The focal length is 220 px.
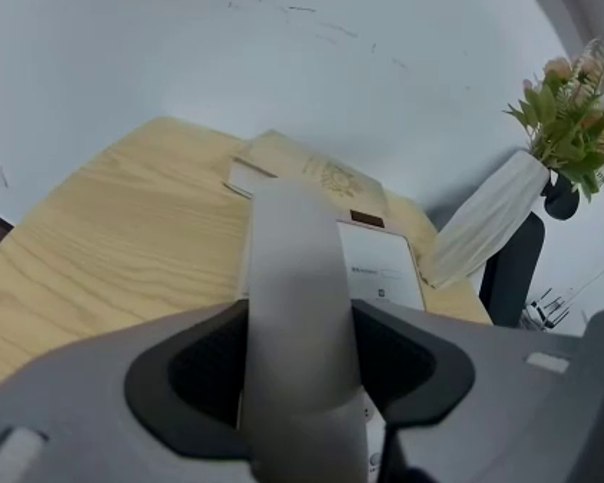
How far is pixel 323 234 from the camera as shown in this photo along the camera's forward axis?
11.2cm

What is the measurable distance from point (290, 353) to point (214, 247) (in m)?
0.147

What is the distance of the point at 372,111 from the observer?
34.8cm

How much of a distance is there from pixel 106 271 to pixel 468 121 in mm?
641

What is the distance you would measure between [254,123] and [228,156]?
0.313ft

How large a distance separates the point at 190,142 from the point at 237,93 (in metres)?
0.122

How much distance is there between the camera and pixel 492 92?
12.22 inches

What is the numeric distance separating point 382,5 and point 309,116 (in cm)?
23.9

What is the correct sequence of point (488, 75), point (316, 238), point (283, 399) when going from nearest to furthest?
1. point (283, 399)
2. point (316, 238)
3. point (488, 75)

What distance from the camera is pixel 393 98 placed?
1.083 feet

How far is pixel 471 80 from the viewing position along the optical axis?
298 millimetres

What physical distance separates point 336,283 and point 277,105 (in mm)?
351

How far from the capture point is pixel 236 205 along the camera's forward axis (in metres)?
0.253

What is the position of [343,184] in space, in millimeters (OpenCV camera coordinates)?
(60, -81, 299)

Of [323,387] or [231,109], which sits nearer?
[323,387]

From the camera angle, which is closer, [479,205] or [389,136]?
[479,205]

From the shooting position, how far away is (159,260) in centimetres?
17.3

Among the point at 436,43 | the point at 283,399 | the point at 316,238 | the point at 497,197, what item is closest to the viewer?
the point at 283,399

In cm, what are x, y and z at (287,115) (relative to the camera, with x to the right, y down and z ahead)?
(-2.6, -22.7, 34.7)

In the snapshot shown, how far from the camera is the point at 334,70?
0.294m

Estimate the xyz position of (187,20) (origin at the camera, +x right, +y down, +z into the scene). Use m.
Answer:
(-0.192, -0.348, 0.212)

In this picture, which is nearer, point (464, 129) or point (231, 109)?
point (231, 109)

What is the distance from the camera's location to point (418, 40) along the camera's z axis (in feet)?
0.826
